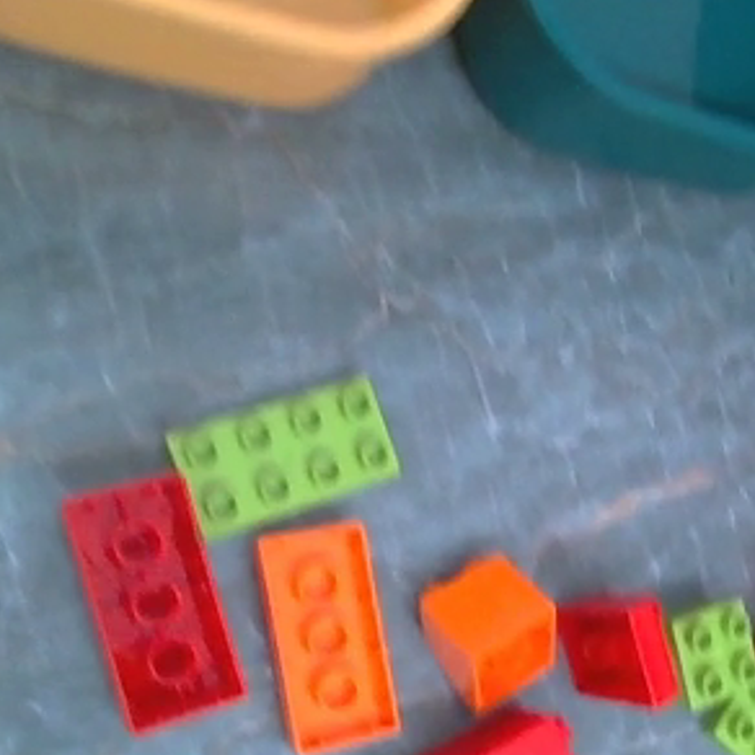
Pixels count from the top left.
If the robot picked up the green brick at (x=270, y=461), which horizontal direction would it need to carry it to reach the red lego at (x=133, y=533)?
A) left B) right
A) left
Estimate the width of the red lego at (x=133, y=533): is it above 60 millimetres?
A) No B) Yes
A) No
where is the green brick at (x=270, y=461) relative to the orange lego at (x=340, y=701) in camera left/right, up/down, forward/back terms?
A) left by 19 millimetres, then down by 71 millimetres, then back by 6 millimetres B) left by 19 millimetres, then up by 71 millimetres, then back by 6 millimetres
B) left by 19 millimetres, then up by 71 millimetres, then back by 6 millimetres
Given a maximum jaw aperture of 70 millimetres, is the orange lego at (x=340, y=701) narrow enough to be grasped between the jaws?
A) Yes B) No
A) Yes
